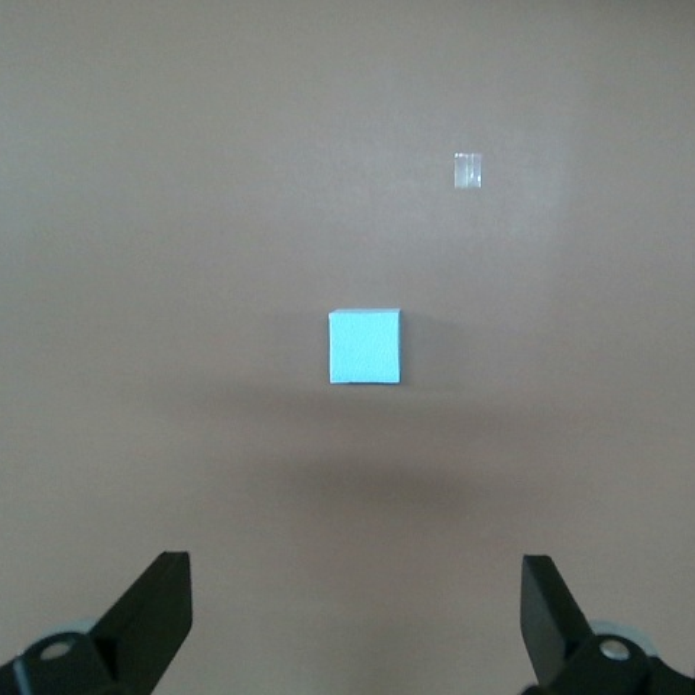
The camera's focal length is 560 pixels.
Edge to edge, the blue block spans 5.9 centimeters.
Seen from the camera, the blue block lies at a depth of 48.2 centimeters.
